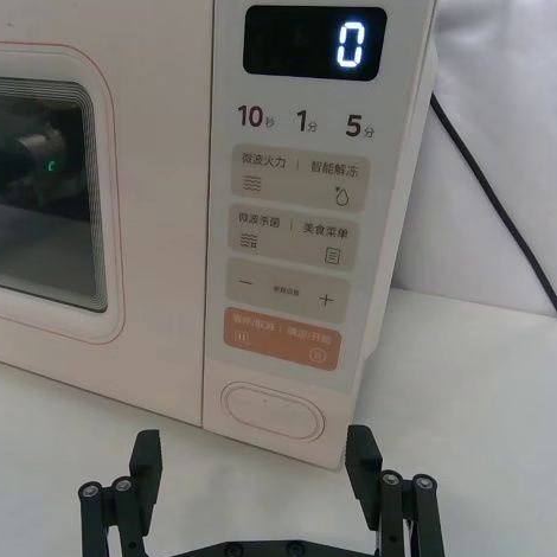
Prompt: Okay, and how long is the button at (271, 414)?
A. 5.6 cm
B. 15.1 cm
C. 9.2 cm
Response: A. 5.6 cm

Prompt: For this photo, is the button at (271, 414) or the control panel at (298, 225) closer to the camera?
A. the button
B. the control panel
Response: B. the control panel

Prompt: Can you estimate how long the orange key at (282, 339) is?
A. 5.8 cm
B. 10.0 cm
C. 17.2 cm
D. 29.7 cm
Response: A. 5.8 cm

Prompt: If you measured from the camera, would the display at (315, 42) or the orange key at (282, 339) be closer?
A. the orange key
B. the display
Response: B. the display

